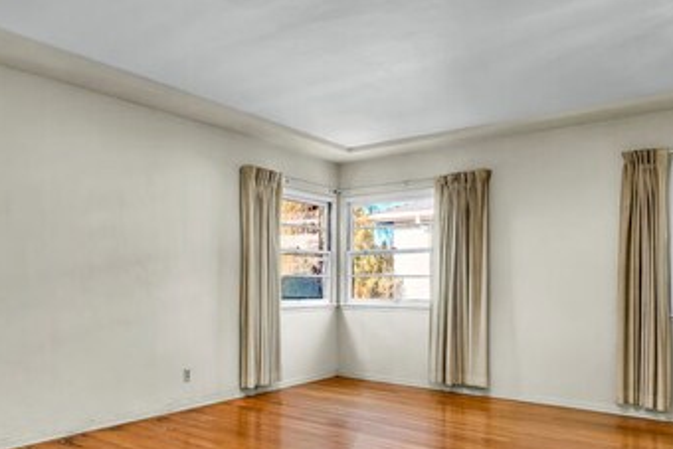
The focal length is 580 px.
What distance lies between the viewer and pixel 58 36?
358 cm

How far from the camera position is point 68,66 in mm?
3983

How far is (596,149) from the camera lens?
19.5 ft

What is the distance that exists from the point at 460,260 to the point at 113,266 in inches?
142

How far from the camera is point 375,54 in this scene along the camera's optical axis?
416 centimetres

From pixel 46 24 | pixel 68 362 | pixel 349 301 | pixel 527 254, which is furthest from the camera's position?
pixel 349 301

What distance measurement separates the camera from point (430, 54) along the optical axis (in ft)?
13.8

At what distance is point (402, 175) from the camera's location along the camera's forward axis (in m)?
7.03

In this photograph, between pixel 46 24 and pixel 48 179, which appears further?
pixel 48 179

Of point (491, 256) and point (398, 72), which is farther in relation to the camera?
point (491, 256)

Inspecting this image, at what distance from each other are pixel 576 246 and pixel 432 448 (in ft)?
8.92

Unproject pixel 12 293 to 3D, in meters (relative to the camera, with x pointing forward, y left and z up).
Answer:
(3.76, 2.30, -0.48)

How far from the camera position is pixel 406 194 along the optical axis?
7030mm

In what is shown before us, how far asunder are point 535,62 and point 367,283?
3.50m

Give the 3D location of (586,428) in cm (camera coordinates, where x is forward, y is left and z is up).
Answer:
(499, -204, -171)

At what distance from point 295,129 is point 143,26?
2.60 metres

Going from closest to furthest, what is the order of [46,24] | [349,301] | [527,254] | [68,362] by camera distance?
[46,24] → [68,362] → [527,254] → [349,301]

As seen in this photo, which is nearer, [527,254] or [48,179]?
[48,179]

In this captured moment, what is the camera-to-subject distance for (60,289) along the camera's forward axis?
161 inches

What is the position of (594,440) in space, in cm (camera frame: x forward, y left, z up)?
(461, -194, -167)

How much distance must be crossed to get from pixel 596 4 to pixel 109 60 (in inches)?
119

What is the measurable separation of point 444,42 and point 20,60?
283 cm

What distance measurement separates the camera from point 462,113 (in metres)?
5.68
